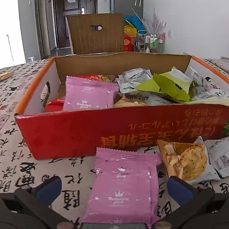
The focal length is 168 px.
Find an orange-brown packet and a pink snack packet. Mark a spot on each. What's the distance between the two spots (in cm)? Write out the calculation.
Orange-brown packet: at (185, 159), depth ≈ 16.2 cm
Pink snack packet: at (124, 188), depth ≈ 14.2 cm
Offset across the image ≈ 6.8 cm
Depth offset = 16.2 - 14.2 = 2.0 cm
Straight-line distance = √(offset across the image² + depth offset²) = √(6.8² + 2.0²) = 7.1 cm
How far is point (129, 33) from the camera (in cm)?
225.1
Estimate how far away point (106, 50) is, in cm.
106.5
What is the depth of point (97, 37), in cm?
99.2
